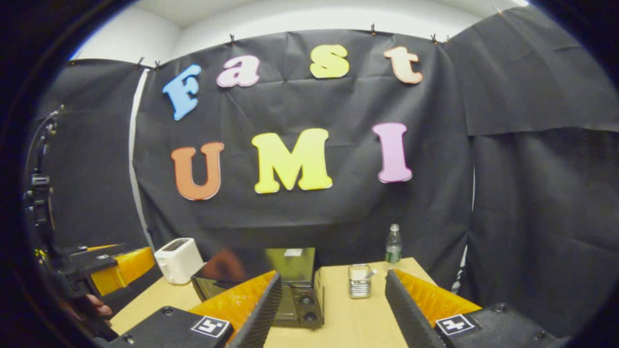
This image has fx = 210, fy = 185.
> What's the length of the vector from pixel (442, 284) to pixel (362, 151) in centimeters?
100.9 centimeters
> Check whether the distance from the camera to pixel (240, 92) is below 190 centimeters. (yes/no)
yes
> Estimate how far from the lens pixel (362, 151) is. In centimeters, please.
91.6 centimeters
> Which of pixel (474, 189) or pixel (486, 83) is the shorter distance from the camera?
pixel (486, 83)
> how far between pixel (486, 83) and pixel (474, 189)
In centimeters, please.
65.4 centimeters
